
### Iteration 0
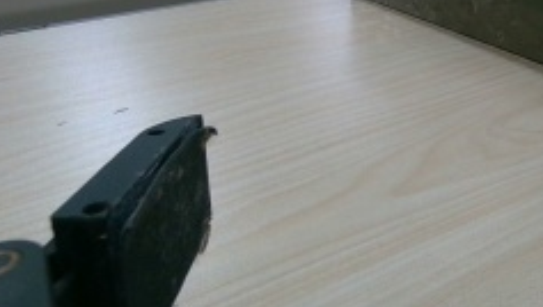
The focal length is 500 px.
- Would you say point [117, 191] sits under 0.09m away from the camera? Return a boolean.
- True
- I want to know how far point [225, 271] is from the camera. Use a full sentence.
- The distance between the lens and point [225, 271] is 0.198m.

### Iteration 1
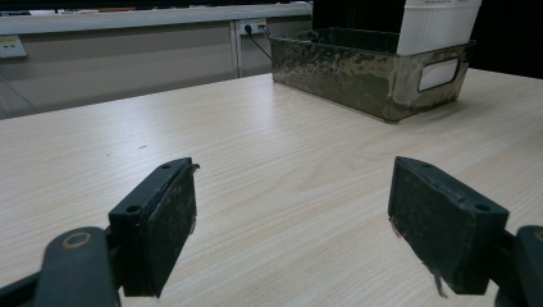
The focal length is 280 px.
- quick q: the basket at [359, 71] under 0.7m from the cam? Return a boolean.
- True
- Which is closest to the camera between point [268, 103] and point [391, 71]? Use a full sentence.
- Of point [268, 103] and point [391, 71], the shallower in depth is point [391, 71].
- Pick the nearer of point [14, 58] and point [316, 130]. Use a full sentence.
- Of point [14, 58] and point [316, 130], the camera is closer to point [316, 130].
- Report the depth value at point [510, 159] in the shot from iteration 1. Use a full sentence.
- Measured from the camera, point [510, 159] in the shot from iteration 1 is 0.259m away.
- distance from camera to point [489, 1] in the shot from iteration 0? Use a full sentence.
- The distance between the lens and point [489, 1] in the shot from iteration 0 is 0.340m.
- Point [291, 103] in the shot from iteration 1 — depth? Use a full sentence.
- Relative to the camera, point [291, 103] in the shot from iteration 1 sits at a depth of 0.399m.
